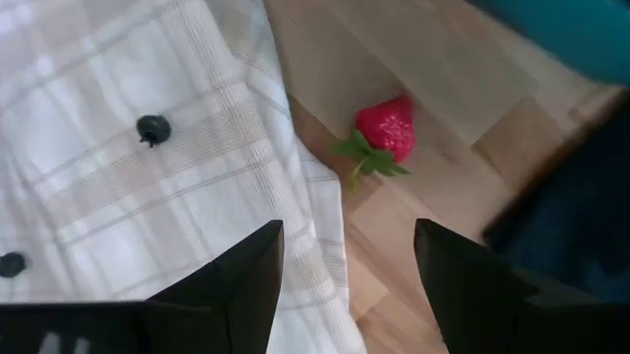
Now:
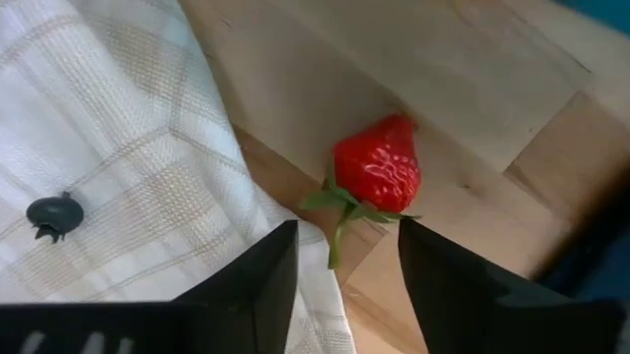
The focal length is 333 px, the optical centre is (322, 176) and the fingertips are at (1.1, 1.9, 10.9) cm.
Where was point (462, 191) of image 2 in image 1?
[441, 158]
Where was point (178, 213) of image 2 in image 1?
[243, 136]
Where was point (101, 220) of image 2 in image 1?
[184, 138]
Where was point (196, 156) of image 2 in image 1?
[259, 103]
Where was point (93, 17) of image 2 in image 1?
[210, 0]
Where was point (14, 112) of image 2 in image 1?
[146, 54]
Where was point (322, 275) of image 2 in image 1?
[331, 208]
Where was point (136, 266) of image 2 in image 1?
[201, 176]
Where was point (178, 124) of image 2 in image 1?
[251, 78]
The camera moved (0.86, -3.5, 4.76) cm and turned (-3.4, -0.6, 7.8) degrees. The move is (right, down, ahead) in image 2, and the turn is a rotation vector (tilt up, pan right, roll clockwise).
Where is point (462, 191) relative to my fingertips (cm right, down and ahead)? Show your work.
Same point in image 1: (441, 158)
Lens distortion: small
With the camera's turn undone = (441, 158) rotated by (3.4, 0.6, -7.8) degrees = (441, 122)
Disparity in y = 122 - 191 = -69 px
Pixels from centre = 122 - 176 = -54 px
Depth = (focal length · move down - pixels from centre · move ahead) / disparity = (333 · (-3.5) - (-54) · 4.76) / (-69) = (-1165.5 - (-257.04)) / (-69) = -908.46 / (-69) = 13.2 cm
Right of the camera = (x - centre x) · depth / focal length = (462 - 322) · 13.2 / 333 = 5.5 cm
Down from the camera = (y - centre y) · depth / focal length = (191 - 176) · 13.2 / 333 = 0.6 cm
From the fingertips = (right, down, depth) - fingertips = (5.5, 0.6, 13.2) - (1.1, 1.9, 10.9) = (4.4, -1.3, 2.3) cm
If I closed now, would that point be between the fingertips? no
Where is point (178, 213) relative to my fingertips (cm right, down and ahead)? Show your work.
Same point in image 1: (243, 136)
Lens distortion: small
With the camera's turn undone = (243, 136) rotated by (3.4, 0.6, -7.8) degrees = (240, 127)
Disparity in y = 127 - 213 = -86 px
Pixels from centre = 127 - 176 = -49 px
Depth = (focal length · move down - pixels from centre · move ahead) / disparity = (333 · (-3.5) - (-49) · 4.76) / (-86) = (-1165.5 - (-233.24)) / (-86) = -932.26 / (-86) = 10.8 cm
Right of the camera = (x - centre x) · depth / focal length = (178 - 322) · 10.8 / 333 = -4.7 cm
Down from the camera = (y - centre y) · depth / focal length = (213 - 176) · 10.8 / 333 = 1.2 cm
From the fingertips = (right, down, depth) - fingertips = (-4.7, 1.2, 10.8) - (1.1, 1.9, 10.9) = (-5.8, -0.7, -0.1) cm
If I closed now, would that point be between the fingertips? no
